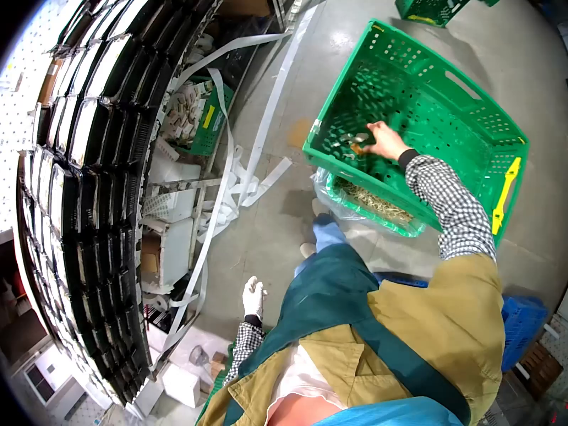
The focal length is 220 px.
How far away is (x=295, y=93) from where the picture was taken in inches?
49.87

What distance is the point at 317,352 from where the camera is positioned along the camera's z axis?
20.4 centimetres

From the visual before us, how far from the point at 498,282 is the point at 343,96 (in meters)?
0.600

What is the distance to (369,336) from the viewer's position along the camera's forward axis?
0.716 feet

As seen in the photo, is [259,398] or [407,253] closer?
[259,398]

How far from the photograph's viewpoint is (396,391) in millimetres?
120

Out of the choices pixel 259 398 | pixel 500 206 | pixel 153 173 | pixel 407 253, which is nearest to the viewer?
pixel 259 398

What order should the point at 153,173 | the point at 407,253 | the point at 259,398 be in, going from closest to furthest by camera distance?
1. the point at 259,398
2. the point at 153,173
3. the point at 407,253

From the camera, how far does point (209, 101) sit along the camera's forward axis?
94.8 cm

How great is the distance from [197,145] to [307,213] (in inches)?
29.73

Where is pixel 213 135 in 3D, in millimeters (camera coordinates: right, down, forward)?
(-397, -426, 1121)

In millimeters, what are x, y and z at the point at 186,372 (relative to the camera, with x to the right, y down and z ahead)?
(-1139, 1731, 1769)

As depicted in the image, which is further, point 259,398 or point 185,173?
point 185,173

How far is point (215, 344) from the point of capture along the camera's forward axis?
1677 millimetres

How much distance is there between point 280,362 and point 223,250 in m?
1.317

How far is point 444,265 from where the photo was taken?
0.234m

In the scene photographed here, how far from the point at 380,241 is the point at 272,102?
1.133 metres

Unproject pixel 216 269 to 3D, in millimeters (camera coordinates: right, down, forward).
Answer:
(-491, 399, 1497)

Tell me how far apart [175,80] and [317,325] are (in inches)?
30.58

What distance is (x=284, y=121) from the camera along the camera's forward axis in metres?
1.293

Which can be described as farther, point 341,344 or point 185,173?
point 185,173

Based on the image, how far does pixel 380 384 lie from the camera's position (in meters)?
0.132

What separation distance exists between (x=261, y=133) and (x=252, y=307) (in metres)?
1.065
